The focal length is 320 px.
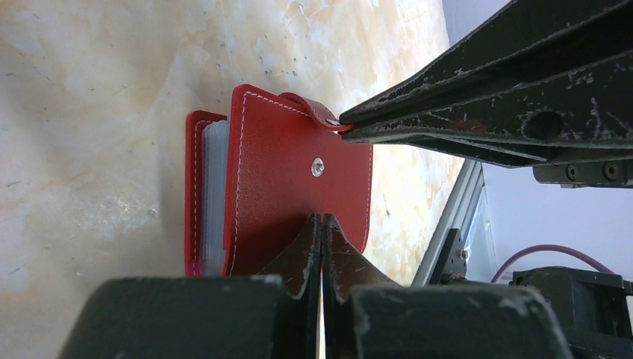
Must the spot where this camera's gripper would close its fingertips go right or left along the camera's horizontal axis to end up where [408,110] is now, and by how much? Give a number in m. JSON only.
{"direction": "right", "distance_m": 0.031}

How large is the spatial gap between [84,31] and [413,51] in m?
0.292

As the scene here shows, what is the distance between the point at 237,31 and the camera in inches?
5.74

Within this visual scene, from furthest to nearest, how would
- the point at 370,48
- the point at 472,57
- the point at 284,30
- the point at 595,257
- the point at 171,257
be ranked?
the point at 595,257 > the point at 370,48 > the point at 284,30 > the point at 171,257 > the point at 472,57

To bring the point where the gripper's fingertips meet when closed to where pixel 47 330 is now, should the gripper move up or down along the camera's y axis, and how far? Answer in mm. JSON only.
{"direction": "down", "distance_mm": 23}

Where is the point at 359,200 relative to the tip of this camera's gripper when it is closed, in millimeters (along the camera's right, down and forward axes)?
(21, -8, 32)

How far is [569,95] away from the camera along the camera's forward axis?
0.245ft

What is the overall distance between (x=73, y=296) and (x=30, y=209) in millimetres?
28

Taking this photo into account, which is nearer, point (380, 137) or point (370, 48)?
point (380, 137)

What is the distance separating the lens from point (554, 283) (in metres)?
0.267

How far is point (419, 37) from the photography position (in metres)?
0.339

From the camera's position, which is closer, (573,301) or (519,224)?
(573,301)

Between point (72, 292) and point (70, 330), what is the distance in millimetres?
11

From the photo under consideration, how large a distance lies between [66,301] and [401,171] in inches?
9.89

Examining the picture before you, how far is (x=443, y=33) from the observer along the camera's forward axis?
0.411 metres

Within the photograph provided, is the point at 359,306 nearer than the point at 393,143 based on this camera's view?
Yes

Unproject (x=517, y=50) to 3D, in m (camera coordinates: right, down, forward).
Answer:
(0.052, -0.034, 0.084)

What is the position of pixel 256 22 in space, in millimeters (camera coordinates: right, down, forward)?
(-32, -76, 155)

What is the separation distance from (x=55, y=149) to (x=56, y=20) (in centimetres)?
3.8

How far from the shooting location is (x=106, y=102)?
102 mm

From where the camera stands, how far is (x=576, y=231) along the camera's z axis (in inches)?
21.17

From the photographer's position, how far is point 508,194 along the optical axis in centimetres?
57.0

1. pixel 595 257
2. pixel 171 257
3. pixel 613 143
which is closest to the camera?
pixel 613 143

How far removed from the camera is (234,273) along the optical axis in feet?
0.361

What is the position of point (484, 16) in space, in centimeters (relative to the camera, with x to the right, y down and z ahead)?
(22.8, -22.7, 44.6)

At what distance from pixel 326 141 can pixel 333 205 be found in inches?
1.23

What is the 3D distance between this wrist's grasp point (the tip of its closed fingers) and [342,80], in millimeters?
109
